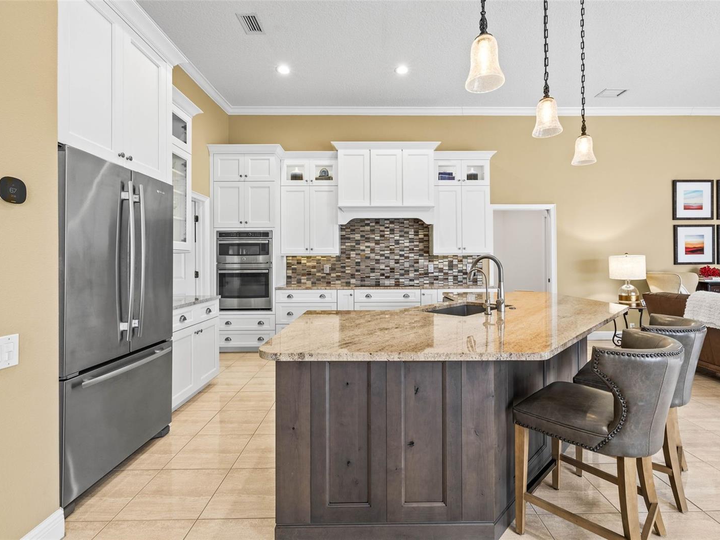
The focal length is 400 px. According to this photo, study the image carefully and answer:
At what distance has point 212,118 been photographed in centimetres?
522

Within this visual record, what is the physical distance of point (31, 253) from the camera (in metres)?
1.72

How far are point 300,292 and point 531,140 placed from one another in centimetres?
385

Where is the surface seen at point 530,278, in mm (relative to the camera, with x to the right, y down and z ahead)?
(3018, 158, 7062)

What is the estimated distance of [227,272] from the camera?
5139 millimetres

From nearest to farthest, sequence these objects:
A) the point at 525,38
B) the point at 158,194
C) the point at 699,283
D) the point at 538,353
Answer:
1. the point at 538,353
2. the point at 158,194
3. the point at 525,38
4. the point at 699,283

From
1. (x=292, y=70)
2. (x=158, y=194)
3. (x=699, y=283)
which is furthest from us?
(x=699, y=283)

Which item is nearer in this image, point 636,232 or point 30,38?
point 30,38

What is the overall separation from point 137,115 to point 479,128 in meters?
4.50

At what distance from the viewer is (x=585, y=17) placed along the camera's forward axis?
138 inches

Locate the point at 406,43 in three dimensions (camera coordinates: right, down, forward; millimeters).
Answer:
(462, -2224, 3952)

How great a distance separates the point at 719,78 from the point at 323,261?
5.36 metres

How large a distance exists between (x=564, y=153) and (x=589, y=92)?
832mm

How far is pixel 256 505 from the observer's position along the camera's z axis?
2.05 meters

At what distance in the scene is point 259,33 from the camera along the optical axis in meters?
3.81

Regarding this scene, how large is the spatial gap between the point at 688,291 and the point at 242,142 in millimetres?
6554

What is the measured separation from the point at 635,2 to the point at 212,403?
4920 millimetres

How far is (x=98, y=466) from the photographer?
215 cm

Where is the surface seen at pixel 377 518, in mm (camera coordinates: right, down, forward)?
(74, 1044, 1691)

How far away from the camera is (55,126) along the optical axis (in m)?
1.87

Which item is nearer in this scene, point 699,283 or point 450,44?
point 450,44

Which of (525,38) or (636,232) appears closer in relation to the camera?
(525,38)

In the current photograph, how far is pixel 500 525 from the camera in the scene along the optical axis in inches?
69.3
